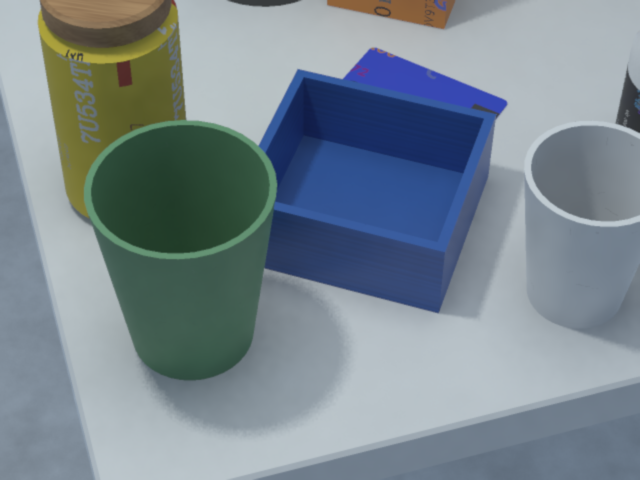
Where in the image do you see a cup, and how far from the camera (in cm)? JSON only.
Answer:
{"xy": [178, 213], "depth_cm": 71.0}

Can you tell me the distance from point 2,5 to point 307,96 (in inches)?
8.24

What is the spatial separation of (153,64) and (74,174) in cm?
8.3

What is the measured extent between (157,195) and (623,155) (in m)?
0.214

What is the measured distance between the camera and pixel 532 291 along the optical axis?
73.0 cm

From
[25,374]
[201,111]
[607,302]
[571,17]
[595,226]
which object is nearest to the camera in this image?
[595,226]

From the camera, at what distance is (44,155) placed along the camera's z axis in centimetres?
80.4

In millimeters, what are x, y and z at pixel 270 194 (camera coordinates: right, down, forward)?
(-21, -19, 650)

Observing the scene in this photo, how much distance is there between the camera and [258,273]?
0.671 m

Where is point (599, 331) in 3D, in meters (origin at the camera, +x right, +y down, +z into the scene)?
(0.132, 0.043, 0.728)

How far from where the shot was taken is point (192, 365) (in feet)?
2.283

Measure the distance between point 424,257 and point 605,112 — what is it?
17.7cm

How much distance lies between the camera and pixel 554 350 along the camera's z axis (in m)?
0.720

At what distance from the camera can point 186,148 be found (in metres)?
0.686

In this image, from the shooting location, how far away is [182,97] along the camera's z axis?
2.415 ft

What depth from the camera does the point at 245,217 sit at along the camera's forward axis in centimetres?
69.6

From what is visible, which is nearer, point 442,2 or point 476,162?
point 476,162

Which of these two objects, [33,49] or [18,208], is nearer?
[33,49]
